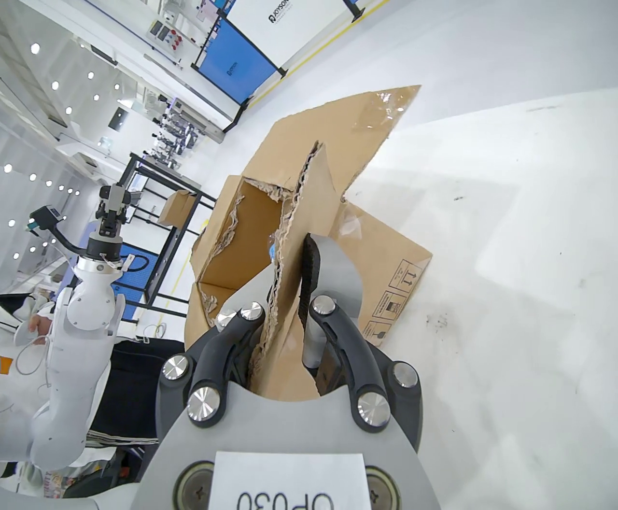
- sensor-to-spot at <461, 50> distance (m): 1.107
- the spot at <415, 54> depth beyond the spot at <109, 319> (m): 0.944
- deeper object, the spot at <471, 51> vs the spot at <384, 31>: spot at <384, 31>
